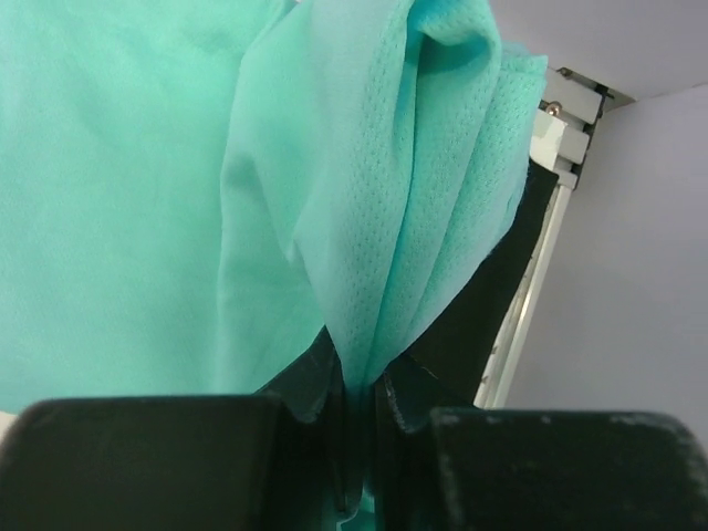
the teal-green t-shirt located at (420, 221) camera range: 0.090 meters.
depth reading for the point at (263, 22): 0.190 meters.
camera depth of the point at (540, 332): 0.300 meters.
est. distance the teal-green t-shirt located at (420, 221) to the point at (66, 44): 0.175 meters.
lens-to-point at (592, 38) distance: 0.256 meters.
